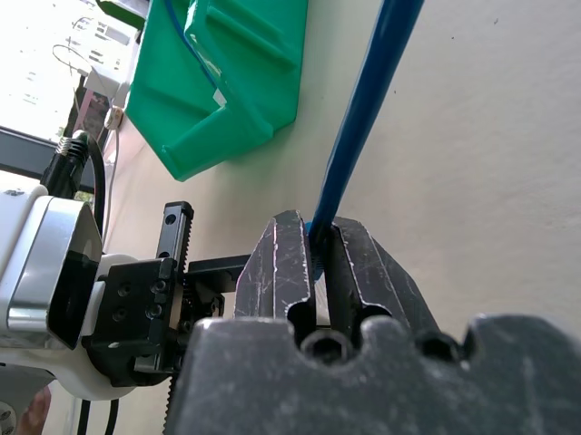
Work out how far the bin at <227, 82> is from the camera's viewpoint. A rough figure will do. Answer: 18 cm
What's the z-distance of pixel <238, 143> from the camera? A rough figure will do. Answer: 21 cm
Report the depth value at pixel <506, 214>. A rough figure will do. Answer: 11 cm
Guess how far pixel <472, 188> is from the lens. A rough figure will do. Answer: 13 cm
